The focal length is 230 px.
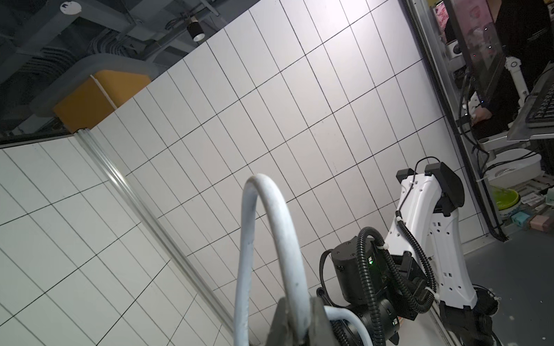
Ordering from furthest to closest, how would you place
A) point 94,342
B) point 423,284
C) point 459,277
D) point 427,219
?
point 94,342
point 459,277
point 427,219
point 423,284

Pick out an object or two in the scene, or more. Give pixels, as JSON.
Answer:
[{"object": "cord", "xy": [269, 212]}]

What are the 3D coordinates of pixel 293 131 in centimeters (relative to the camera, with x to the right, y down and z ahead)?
(5.4, -11.6, 69.9)

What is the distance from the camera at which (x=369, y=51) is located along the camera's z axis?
617mm

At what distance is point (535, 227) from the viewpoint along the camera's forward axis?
2.043ft

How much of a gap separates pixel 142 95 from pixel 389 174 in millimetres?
766

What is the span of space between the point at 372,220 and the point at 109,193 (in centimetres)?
83.7

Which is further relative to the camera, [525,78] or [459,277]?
[525,78]

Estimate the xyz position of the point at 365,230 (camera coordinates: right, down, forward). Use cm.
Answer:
(12.0, 7.2, 30.4)

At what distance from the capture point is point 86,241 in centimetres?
66.0

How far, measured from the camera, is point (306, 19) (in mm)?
614

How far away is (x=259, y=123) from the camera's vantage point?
0.704 meters

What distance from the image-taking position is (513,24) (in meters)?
0.934

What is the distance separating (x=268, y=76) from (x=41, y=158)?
0.621 metres

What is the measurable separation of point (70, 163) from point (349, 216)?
837 mm

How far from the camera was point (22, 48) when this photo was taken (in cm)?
191.5

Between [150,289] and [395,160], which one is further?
[150,289]

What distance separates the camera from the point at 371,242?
0.309 meters
